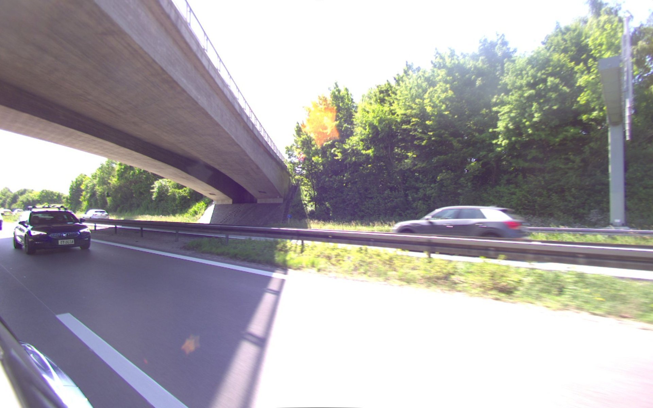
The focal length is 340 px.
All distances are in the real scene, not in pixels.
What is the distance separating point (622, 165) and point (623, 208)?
2.44m

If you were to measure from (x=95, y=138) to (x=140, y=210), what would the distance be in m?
54.7

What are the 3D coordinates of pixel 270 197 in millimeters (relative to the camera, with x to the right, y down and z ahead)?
(-7253, -718, 48010)

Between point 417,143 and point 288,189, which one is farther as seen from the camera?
point 288,189

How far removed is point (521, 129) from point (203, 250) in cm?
2323

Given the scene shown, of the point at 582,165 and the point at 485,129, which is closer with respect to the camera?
the point at 582,165

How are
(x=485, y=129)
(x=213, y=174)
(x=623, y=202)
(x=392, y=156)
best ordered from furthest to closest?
(x=213, y=174), (x=392, y=156), (x=485, y=129), (x=623, y=202)

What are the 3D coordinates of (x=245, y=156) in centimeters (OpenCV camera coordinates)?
(-598, -351, 2652)

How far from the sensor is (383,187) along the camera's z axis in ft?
114

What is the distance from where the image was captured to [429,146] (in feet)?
113

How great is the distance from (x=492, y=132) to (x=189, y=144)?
2235 cm

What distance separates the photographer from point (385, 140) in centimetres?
3559

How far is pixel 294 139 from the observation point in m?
39.7

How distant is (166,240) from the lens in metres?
16.6

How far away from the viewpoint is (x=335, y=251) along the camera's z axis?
8885 millimetres

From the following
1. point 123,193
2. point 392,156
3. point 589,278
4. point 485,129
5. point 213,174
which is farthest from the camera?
point 123,193

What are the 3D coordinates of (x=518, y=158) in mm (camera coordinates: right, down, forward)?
(17536, -3843, 30176)

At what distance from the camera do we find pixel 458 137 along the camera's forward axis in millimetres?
29660

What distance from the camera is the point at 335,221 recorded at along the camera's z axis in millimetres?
36707

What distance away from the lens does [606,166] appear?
2277 cm

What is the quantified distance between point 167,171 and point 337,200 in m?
18.9

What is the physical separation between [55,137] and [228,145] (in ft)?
37.4

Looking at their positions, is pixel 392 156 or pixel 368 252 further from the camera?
pixel 392 156
